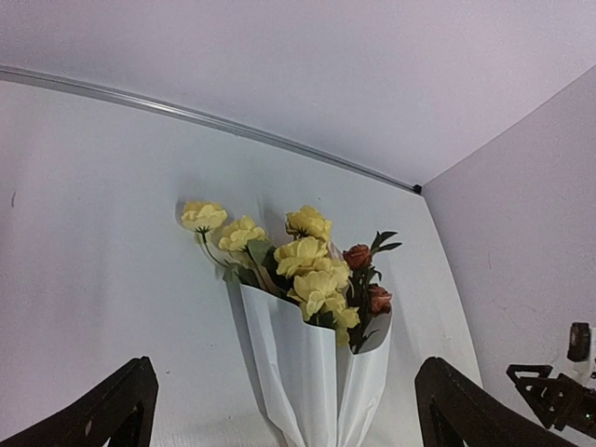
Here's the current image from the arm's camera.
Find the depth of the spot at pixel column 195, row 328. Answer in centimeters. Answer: 33.7 centimetres.
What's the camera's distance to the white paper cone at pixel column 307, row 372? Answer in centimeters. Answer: 30.9 centimetres.
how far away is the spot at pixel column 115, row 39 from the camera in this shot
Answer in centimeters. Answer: 36.3 centimetres.
